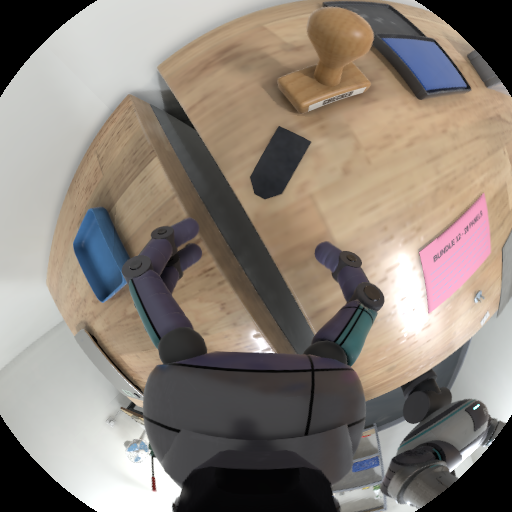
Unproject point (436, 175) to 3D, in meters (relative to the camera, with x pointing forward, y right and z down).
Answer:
(0.086, 0.149, -0.067)

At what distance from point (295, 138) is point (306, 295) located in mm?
116

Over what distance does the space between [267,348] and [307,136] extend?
183mm

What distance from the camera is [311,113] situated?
3.75 inches

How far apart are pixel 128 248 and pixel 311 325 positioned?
193mm

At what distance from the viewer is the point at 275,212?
0.12 meters

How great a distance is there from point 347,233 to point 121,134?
23.0 cm

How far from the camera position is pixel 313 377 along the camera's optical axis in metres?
0.03

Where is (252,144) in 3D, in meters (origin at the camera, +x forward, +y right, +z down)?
(0.110, -0.002, -0.077)

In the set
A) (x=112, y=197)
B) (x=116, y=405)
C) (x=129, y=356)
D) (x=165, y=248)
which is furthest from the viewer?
(x=116, y=405)

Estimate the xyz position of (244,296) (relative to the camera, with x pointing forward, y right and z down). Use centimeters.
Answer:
(15.7, -1.0, 3.6)

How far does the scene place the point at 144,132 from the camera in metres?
0.12

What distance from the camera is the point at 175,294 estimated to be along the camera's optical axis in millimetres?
160

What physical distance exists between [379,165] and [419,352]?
219 millimetres

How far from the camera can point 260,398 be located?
0.95 inches

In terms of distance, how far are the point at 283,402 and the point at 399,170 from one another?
0.15m

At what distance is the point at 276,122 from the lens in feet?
0.33

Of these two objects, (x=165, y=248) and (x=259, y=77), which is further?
(x=259, y=77)

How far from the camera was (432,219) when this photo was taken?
3.85 inches

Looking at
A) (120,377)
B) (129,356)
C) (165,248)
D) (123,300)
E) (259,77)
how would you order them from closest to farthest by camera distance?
(165,248), (259,77), (123,300), (129,356), (120,377)

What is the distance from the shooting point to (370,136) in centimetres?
9.2

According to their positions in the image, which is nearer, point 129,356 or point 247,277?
point 247,277
